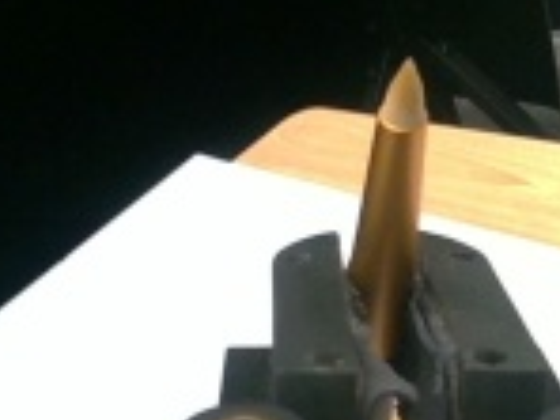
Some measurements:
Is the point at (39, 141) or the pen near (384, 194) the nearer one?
pen near (384, 194)

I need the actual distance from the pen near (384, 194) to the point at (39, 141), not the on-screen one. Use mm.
1137

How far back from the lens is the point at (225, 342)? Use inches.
16.2

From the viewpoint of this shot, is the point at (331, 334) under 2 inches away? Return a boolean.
false

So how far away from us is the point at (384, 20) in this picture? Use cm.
142.6

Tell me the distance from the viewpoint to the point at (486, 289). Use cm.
9.2

